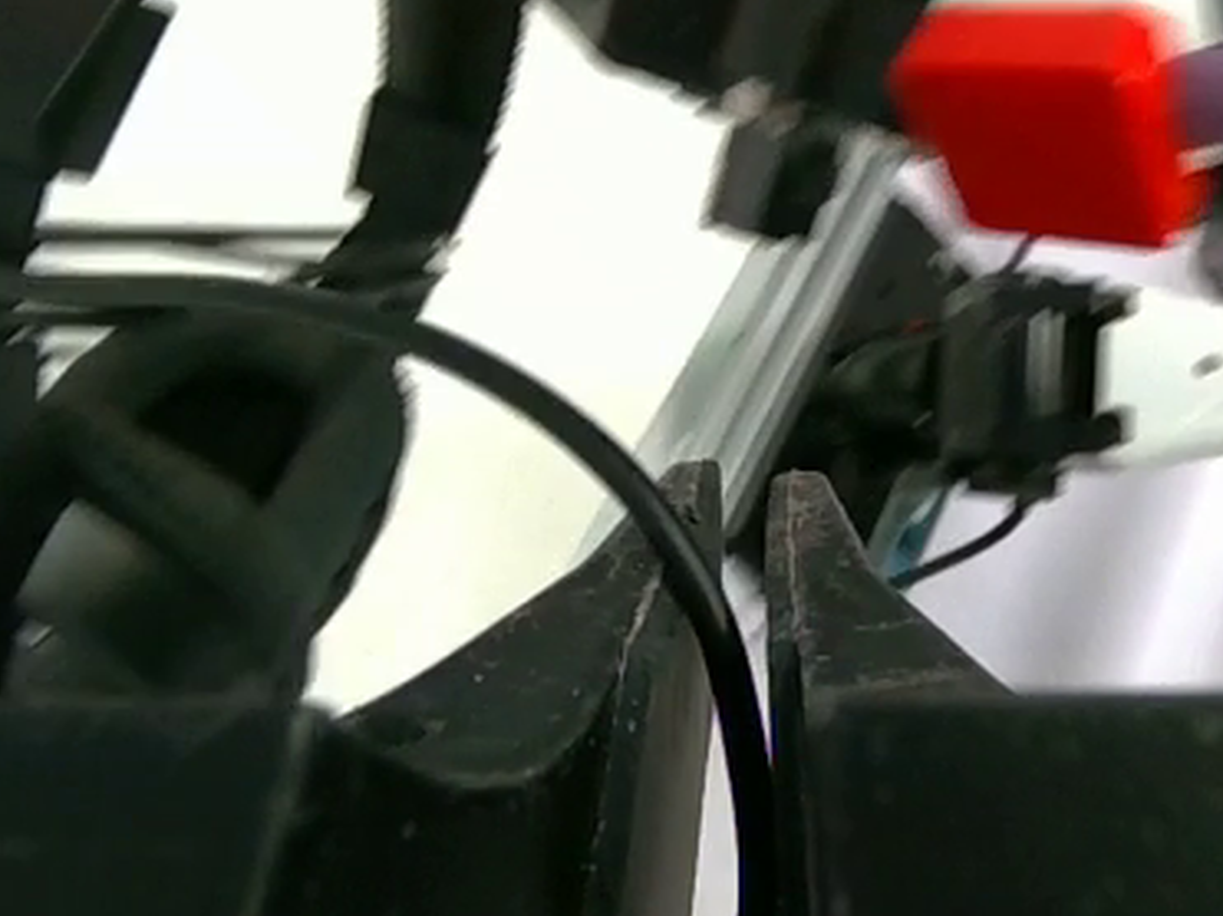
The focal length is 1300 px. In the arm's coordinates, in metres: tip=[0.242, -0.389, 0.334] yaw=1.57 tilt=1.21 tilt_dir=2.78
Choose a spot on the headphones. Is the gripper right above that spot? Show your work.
Headphones: pixel (146, 528)
Where the gripper would land: (359, 527)
Gap right in the image ≈ -0.040 m
Gap up in the image ≈ -0.003 m
Image right, in the arm's axes = (cos(yaw), sin(yaw)) = (cos(1.57), sin(1.57)) = (0.001, 1.000)
Image up, in the arm's axes = (-sin(yaw), cos(yaw)) = (-1.000, 0.001)
Move = gap right * image right + gap up * image up = -0.040 * (0.001, 1.000) + (-0.003) * (-1.000, 0.001) = (0.003, -0.040) m
Goal = tip + move = (0.242, -0.389) + (0.003, -0.040) = (0.245, -0.429) m
Distance to move = sqrt(0.003^2 + (-0.040)^2) = 0.040 m
Lined up (within 0.02 m)? 0.040 >= 0.02, so no
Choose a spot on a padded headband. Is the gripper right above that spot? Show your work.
Padded headband: pixel (14, 28)
Where the gripper would land: (359, 527)
Gap right in the image ≈ -0.070 m
Gap up in the image ≈ 0.054 m
Image right, in the arm's axes = (cos(yaw), sin(yaw)) = (cos(1.57), sin(1.57)) = (0.001, 1.000)
Image up, in the arm's axes = (-sin(yaw), cos(yaw)) = (-1.000, 0.001)
Move = gap right * image right + gap up * image up = -0.070 * (0.001, 1.000) + 0.054 * (-1.000, 0.001) = (-0.054, -0.070) m
Goal = tip + move = (0.242, -0.389) + (-0.054, -0.070) = (0.188, -0.459) m
Distance to move = sqrt((-0.054)^2 + (-0.070)^2) = 0.088 m
Lined up (within 0.02 m)? 0.088 >= 0.02, so no
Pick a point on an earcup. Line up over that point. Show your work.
Earcup: pixel (199, 479)
Where the gripper would land: (359, 527)
Gap right in the image ≈ -0.033 m
Gap up in the image ≈ 0.005 m
Image right, in the arm's axes = (cos(yaw), sin(yaw)) = (cos(1.57), sin(1.57)) = (0.001, 1.000)
Image up, in the arm's axes = (-sin(yaw), cos(yaw)) = (-1.000, 0.001)
Move = gap right * image right + gap up * image up = -0.033 * (0.001, 1.000) + 0.005 * (-1.000, 0.001) = (-0.005, -0.033) m
Goal = tip + move = (0.242, -0.389) + (-0.005, -0.033) = (0.237, -0.422) m
Distance to move = sqrt((-0.005)^2 + (-0.033)^2) = 0.033 m
Lined up before moving (within 0.02 m)? 0.033 >= 0.02, so no
